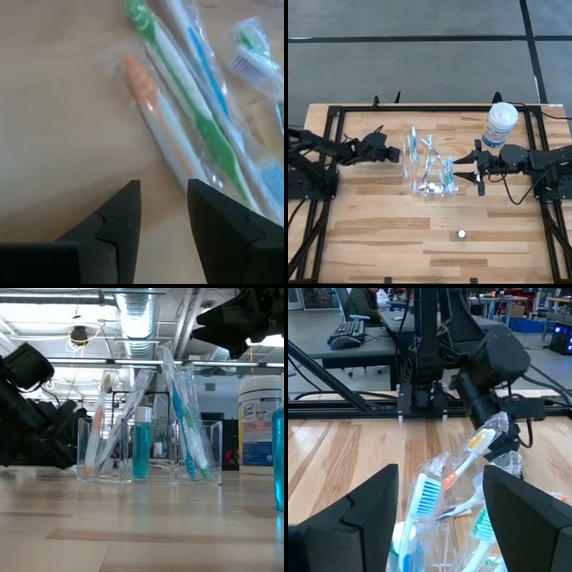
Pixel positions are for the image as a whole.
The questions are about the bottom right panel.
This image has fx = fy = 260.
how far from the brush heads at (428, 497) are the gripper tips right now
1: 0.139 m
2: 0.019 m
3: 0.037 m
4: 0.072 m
4

